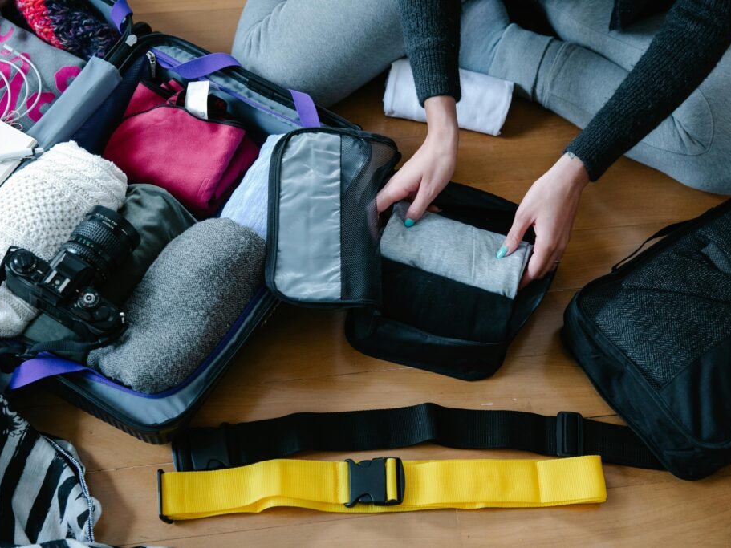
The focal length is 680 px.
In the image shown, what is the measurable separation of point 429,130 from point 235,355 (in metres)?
0.43

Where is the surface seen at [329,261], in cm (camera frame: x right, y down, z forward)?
(-5, -2, 96)

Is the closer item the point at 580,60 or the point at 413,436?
the point at 413,436

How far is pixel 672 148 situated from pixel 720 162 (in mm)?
81

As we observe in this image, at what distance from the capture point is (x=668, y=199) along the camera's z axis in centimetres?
122

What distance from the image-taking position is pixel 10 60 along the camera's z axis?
111 cm

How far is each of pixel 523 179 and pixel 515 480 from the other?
21.1 inches

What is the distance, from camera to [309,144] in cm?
102

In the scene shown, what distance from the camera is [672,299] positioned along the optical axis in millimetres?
960

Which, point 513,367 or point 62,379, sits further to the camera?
point 513,367

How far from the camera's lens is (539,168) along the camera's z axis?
1242 millimetres

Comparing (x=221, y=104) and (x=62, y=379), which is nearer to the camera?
(x=62, y=379)

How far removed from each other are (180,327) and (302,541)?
1.13 feet

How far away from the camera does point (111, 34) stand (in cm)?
116

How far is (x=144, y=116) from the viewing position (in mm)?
1105

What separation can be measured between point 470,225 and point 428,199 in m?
0.10

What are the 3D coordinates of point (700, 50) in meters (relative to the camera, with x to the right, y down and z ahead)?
(0.44, -0.29, 0.90)

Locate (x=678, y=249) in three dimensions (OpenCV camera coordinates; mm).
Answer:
(458, -36, 1003)

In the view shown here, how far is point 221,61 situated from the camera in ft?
3.64

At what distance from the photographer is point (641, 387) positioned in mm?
958

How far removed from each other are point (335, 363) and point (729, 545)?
0.62m
